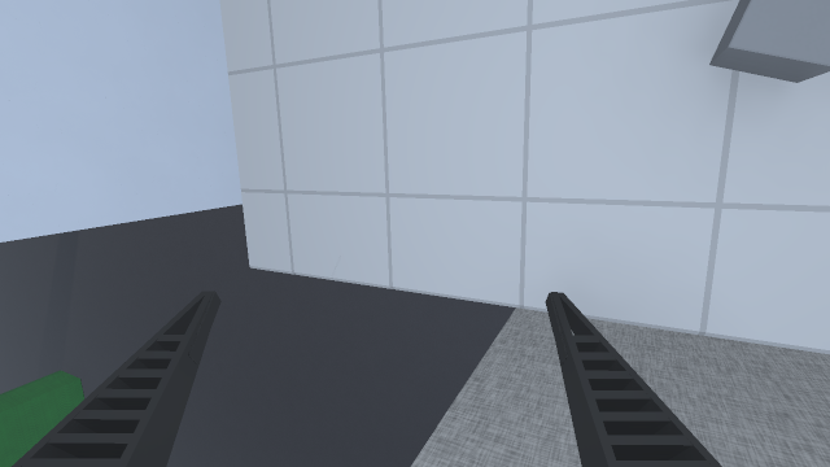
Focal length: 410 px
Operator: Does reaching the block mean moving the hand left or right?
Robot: right
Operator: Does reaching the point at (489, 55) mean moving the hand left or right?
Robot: right
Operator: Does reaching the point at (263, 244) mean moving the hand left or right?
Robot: left
